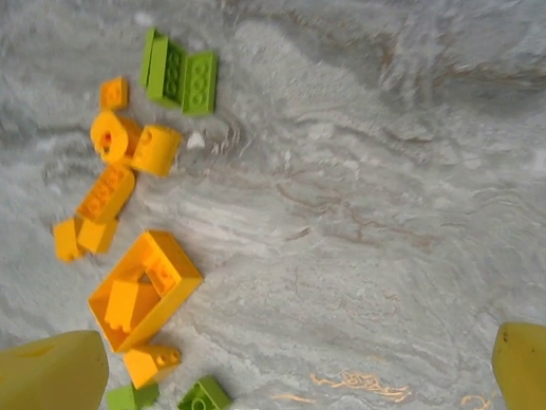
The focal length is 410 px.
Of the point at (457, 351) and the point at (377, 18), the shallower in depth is the point at (457, 351).
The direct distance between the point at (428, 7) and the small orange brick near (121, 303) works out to 37.2 cm.
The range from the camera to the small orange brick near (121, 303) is 38.4 cm.
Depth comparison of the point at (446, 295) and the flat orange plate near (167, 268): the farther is the flat orange plate near (167, 268).
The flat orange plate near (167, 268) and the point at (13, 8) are 49.8 cm apart.
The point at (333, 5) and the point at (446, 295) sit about 27.0 cm from each other.
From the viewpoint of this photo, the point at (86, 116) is 49.4 cm away.
